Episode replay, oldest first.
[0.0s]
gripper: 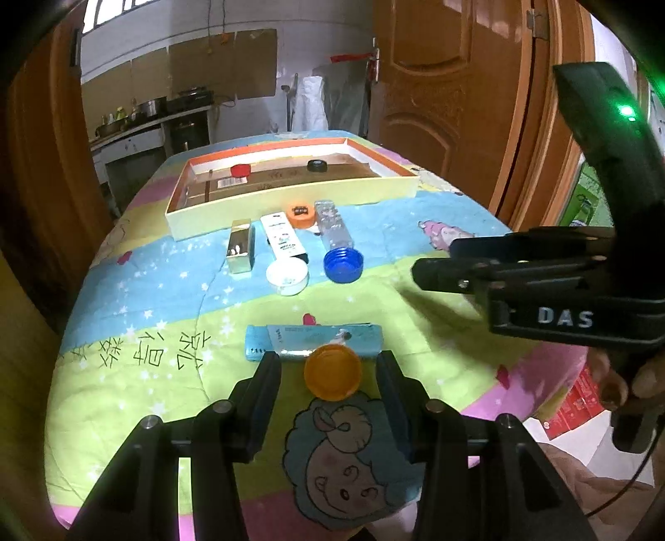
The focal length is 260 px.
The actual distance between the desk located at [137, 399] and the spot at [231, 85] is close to 226.4 cm.
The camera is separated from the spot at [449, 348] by 15.2 cm.
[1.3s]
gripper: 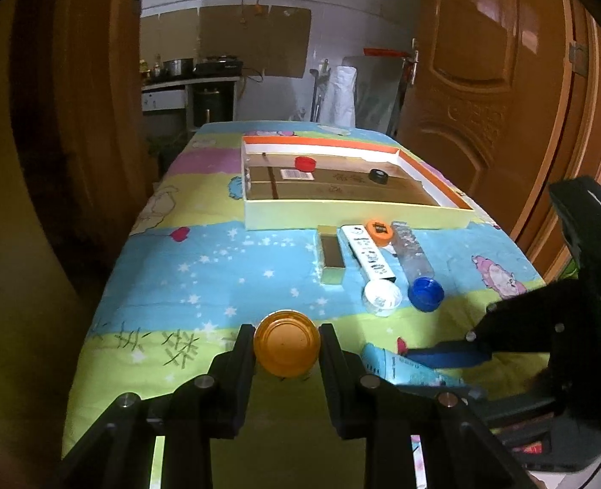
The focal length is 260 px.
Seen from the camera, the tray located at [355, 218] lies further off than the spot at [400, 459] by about 22.4 cm.
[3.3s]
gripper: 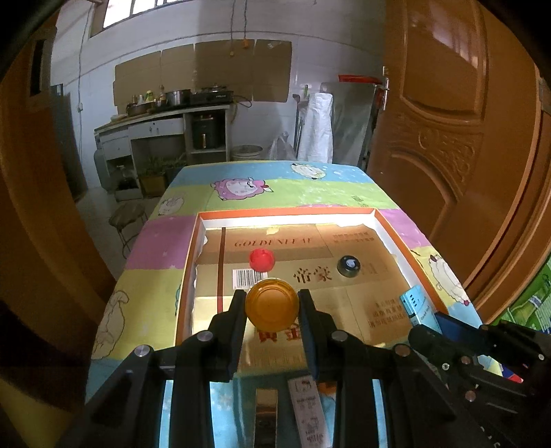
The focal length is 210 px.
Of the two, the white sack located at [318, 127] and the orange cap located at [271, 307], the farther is the white sack.
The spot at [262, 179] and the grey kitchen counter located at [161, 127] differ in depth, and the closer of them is the spot at [262, 179].
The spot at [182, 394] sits 4.6 cm from the camera.
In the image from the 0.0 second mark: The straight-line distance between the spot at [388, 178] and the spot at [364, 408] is 25.0 cm.
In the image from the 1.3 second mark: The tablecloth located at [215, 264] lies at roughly 20.9 cm from the camera.
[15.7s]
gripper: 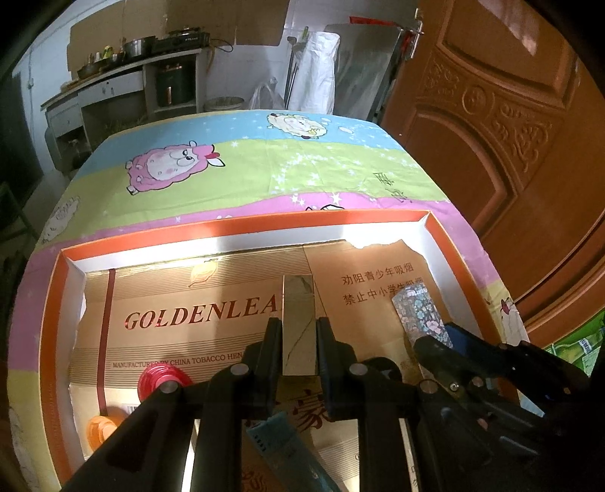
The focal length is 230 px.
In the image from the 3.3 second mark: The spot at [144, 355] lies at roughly 6.1 cm from the camera.
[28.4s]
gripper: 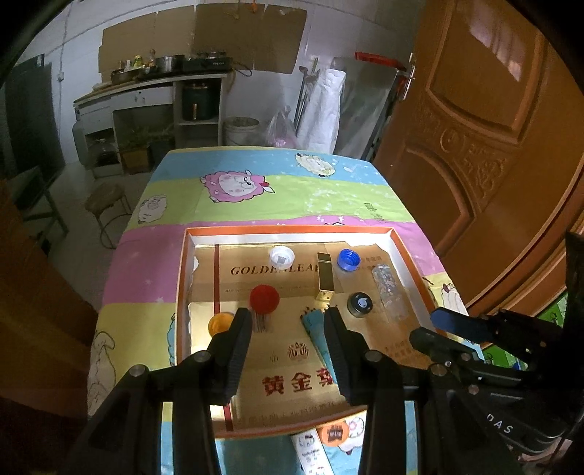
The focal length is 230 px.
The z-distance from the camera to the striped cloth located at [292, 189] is 39.4 cm.
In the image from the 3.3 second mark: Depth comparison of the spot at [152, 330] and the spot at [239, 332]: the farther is the spot at [152, 330].
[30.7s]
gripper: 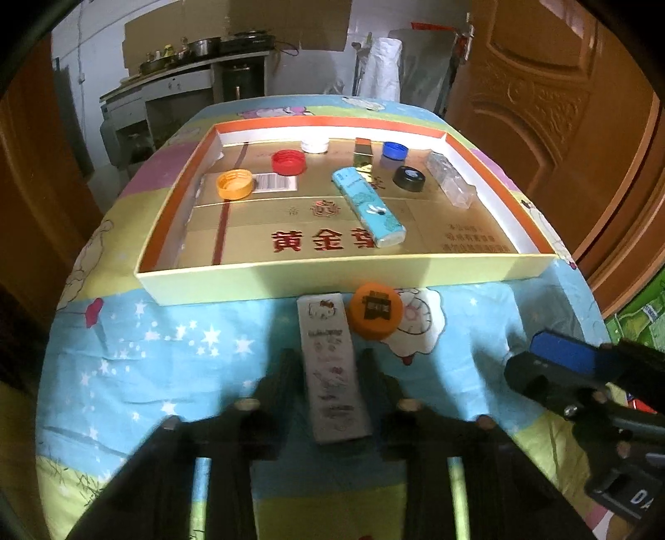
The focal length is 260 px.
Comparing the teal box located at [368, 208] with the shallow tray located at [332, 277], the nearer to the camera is the shallow tray.
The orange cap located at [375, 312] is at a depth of 13.1 cm.
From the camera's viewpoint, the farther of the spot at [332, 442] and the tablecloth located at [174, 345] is the tablecloth located at [174, 345].
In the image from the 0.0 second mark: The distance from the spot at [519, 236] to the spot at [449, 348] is 9.0 cm.
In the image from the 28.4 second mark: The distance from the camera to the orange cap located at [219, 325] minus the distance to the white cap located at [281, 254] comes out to -7.8 cm.
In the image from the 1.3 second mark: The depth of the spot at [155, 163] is 162.4 cm.
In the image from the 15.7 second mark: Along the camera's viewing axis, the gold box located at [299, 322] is 11.7 cm out.
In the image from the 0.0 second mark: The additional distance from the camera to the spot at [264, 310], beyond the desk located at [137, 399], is 6.0 cm.
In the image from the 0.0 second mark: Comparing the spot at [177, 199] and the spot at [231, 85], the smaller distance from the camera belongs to the spot at [177, 199].
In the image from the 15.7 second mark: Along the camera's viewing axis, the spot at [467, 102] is 38.0 cm out.
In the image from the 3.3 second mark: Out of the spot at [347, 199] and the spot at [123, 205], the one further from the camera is the spot at [123, 205].
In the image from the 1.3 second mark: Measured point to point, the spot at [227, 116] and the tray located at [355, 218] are 170.1 cm apart.
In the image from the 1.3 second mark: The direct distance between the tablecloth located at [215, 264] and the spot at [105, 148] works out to 16.4 cm.
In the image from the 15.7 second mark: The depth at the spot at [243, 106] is 126.1 cm.
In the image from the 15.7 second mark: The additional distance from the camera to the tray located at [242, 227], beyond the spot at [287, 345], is 3.4 cm.
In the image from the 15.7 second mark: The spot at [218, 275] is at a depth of 14.6 cm.
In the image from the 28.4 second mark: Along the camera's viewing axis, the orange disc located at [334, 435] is 15.4 cm out.
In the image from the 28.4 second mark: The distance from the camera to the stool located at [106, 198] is 81.4 cm.
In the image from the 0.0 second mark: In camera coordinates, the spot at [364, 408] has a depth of 12.6 cm.
